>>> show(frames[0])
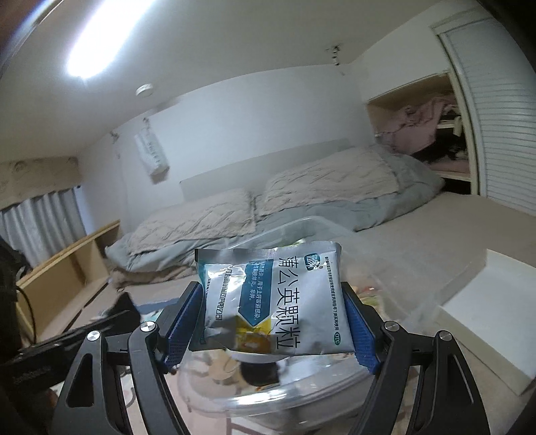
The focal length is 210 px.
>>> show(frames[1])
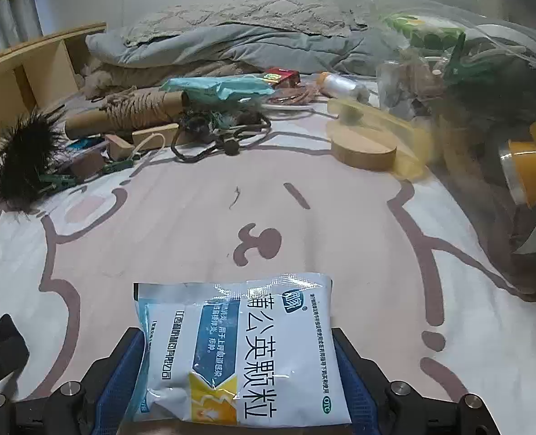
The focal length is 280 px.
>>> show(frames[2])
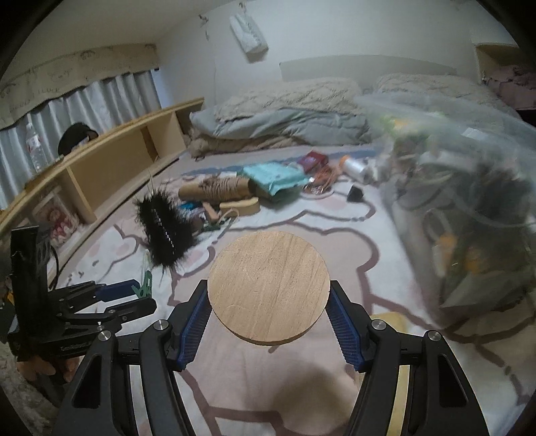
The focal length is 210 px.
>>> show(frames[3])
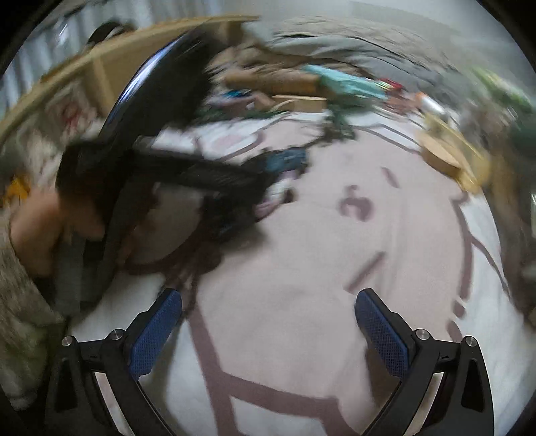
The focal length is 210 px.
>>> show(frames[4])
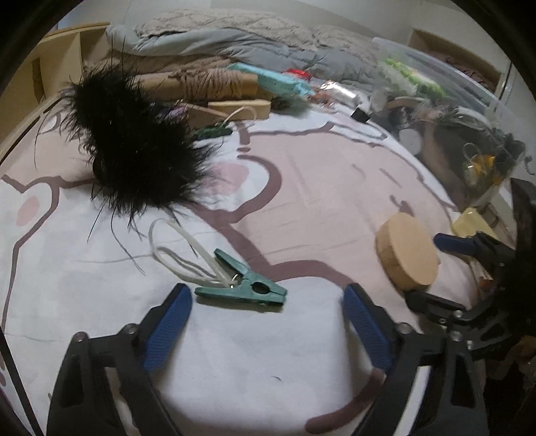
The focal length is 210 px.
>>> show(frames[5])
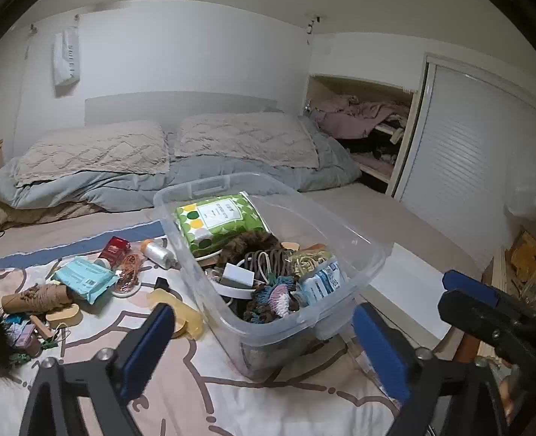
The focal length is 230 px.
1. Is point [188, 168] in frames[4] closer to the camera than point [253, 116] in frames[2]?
Yes
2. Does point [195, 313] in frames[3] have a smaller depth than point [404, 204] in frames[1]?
Yes
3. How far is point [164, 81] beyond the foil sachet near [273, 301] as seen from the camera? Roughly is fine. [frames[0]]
Around 70 cm
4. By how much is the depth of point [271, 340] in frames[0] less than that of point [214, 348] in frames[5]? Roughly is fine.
26 cm
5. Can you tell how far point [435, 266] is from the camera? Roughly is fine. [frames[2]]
Around 16 cm
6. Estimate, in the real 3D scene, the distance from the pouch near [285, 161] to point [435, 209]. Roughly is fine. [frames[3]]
Around 15 cm
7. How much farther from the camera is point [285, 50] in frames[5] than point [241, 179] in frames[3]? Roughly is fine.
111 cm
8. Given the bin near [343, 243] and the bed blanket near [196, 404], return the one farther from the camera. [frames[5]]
The bin
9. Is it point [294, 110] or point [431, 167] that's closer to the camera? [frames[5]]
Point [431, 167]
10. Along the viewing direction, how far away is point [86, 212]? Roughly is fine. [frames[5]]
Around 64 cm
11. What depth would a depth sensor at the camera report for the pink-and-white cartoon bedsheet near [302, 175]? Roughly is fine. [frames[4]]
Around 19 cm
